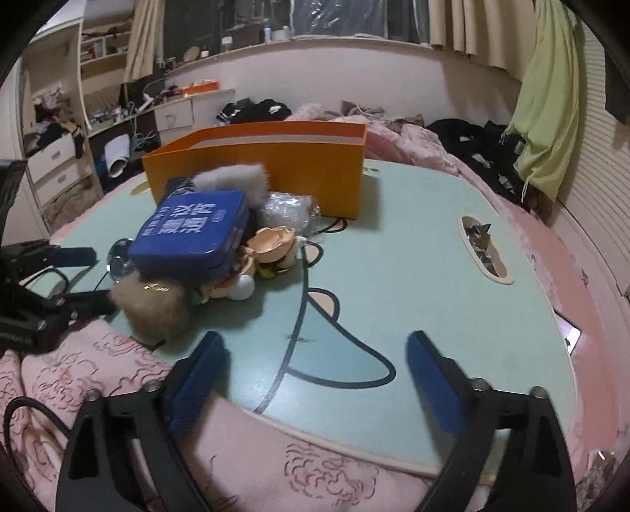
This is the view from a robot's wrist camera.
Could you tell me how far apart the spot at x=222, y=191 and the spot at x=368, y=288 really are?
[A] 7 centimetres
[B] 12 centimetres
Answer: B
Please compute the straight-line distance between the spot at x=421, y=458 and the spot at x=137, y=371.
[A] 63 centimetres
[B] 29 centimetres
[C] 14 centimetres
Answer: C
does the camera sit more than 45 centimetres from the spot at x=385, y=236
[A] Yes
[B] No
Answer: B
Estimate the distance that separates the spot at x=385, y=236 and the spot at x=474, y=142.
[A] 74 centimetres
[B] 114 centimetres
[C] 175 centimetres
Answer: B
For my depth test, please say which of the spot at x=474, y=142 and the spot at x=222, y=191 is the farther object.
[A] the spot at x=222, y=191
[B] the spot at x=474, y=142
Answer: B
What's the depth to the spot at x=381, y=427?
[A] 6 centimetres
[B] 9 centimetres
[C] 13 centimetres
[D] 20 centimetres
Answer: B
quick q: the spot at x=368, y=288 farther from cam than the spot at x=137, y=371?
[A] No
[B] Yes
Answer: B
